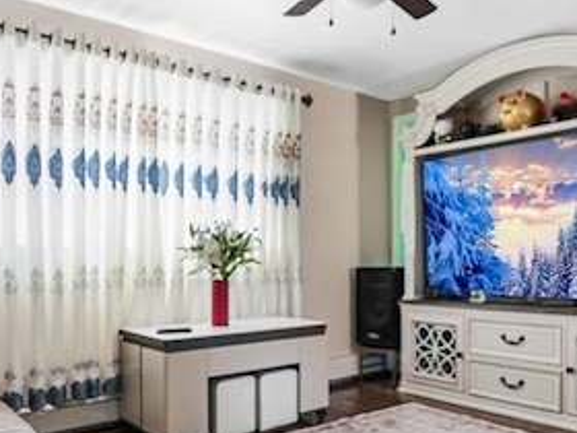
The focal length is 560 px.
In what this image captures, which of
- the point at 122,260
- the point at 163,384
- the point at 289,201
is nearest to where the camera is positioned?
the point at 163,384

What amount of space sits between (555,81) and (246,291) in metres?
2.74

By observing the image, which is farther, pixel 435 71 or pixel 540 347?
pixel 435 71

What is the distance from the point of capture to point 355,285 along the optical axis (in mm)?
5061

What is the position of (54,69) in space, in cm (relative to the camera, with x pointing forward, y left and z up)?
(352, 136, 85)

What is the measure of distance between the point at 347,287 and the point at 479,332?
1.38m

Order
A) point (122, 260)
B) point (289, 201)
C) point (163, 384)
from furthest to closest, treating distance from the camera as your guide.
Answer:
point (289, 201) > point (122, 260) > point (163, 384)

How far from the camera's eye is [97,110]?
364 centimetres

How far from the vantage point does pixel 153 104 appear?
3.84m

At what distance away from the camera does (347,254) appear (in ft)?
16.5

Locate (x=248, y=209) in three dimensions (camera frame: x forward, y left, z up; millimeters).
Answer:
(4265, 283, 38)

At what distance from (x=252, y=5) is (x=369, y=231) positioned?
241 cm

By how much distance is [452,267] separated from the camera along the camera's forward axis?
4.34 meters

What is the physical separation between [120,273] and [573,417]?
3.02m

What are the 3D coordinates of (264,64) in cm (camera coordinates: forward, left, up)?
(459, 17, 118)

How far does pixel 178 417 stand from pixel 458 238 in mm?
2478

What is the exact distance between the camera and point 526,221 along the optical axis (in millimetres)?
3884

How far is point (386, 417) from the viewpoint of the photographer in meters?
3.70

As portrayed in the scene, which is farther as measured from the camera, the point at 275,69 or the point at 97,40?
the point at 275,69

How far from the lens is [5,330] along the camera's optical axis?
10.6 ft

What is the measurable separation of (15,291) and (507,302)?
126 inches

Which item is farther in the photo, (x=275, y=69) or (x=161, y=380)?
(x=275, y=69)

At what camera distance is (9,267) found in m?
3.27
